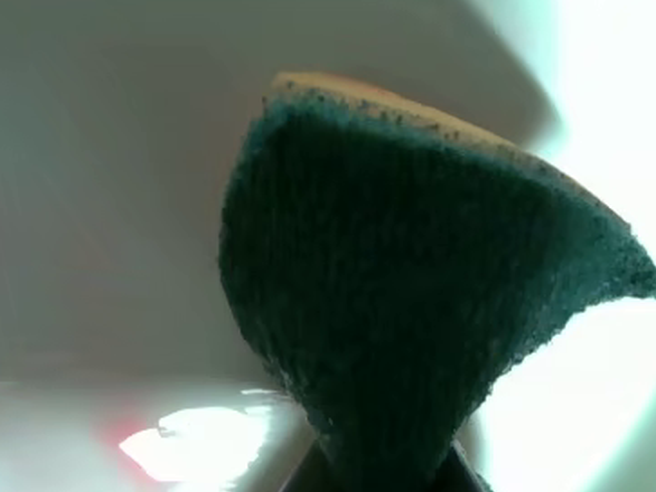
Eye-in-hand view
depth reading for the point at <326, 436> (meters) = 0.076
the point at <584, 64> z distance from camera (meters) = 0.106
the point at <53, 227> depth (from camera) (meters) = 0.096
the point at <199, 123> depth estimate (meters) = 0.097
direct distance the point at <149, 91>–the point at <199, 123> (meters) = 0.009
the point at <584, 64>–the point at <114, 236> distance (meters) = 0.089
distance camera to the point at <149, 91> (meters) = 0.094
